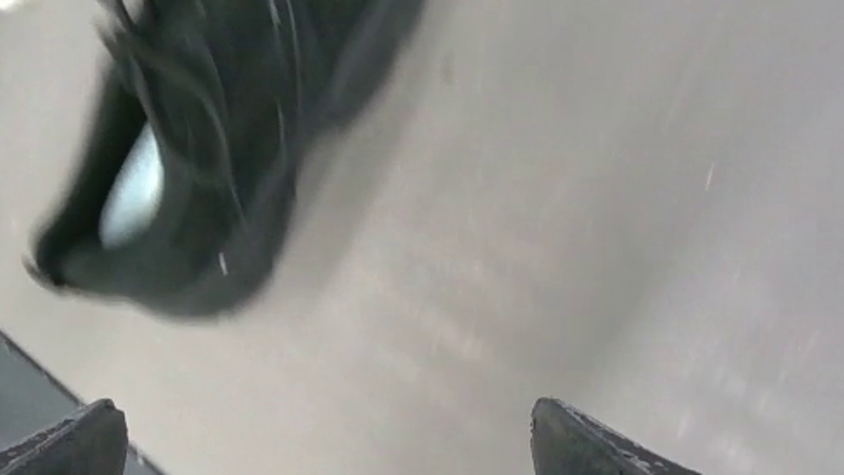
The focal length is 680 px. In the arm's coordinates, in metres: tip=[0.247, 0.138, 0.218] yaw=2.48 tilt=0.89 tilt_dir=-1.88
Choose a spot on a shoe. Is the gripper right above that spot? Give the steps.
Shoe: pixel (278, 16)
Spot straight below the gripper: (494, 342)
Offset right in the image ≈ -0.078 m
Offset up in the image ≈ 0.141 m
Image right, in the arm's axes = (cos(yaw), sin(yaw)) = (cos(2.48), sin(2.48)) = (-0.789, 0.614)
Image up, in the arm's axes = (-sin(yaw), cos(yaw)) = (-0.614, -0.789)
Move = offset right × image right + offset up × image up = -0.078 × (-0.789, 0.614) + 0.141 × (-0.614, -0.789) = (-0.025, -0.159) m
Goal = tip + move = (0.247, 0.138) + (-0.025, -0.159) = (0.222, -0.021) m
Length of the move = √((-0.025)² + (-0.159)²) = 0.161 m
Lined up (within 0.02 m)? 0.161 ≥ 0.02, so no
